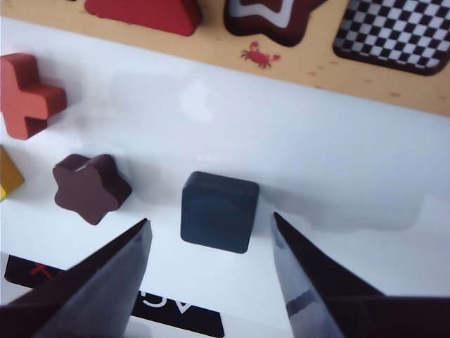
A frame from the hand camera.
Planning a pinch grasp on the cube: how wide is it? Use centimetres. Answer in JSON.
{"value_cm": 3.2}
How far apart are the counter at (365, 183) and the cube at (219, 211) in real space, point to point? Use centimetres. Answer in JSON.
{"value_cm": 6.2}
